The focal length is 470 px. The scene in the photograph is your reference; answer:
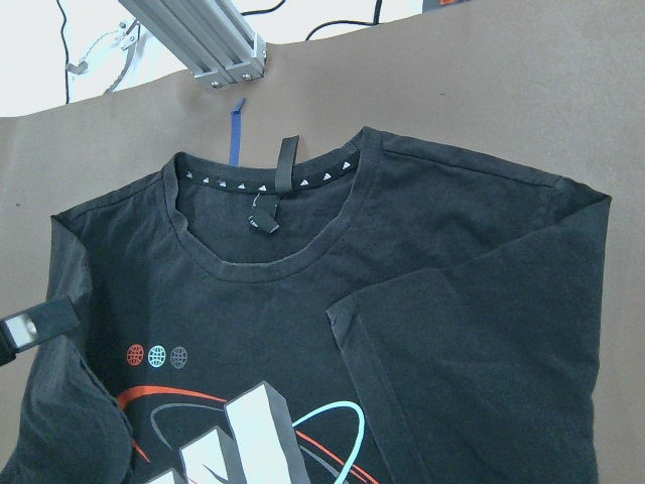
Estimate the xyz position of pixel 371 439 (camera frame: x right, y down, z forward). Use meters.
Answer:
(0.032, 0.133, 0.312)

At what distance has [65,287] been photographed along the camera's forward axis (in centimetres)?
43.1

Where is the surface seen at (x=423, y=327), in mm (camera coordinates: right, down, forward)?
(65, 57, 305)

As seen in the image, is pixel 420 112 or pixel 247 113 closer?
pixel 420 112

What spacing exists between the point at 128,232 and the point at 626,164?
40.6 cm

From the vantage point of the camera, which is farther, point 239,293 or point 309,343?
point 239,293

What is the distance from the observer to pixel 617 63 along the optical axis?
12.67 inches

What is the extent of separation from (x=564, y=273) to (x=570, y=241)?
0.069 feet

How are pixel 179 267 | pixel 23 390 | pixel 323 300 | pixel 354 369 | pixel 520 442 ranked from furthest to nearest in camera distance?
pixel 23 390 > pixel 179 267 > pixel 323 300 > pixel 354 369 > pixel 520 442

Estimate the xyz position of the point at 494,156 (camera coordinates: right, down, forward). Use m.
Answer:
(0.123, -0.060, 0.336)

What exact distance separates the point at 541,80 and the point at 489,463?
26.3cm

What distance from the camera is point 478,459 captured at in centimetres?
27.9

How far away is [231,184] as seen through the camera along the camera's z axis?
40.8 centimetres

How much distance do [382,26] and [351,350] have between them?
0.893ft

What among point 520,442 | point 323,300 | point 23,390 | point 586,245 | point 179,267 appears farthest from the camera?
point 23,390

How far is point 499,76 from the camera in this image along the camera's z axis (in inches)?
13.81

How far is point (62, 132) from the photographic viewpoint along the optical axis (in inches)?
20.44

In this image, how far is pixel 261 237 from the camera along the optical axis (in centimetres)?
38.5

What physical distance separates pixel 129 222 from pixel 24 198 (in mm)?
166

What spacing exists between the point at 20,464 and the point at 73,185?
26.7 centimetres

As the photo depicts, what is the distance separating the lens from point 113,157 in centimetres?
47.9

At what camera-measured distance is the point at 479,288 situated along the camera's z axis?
1.021ft
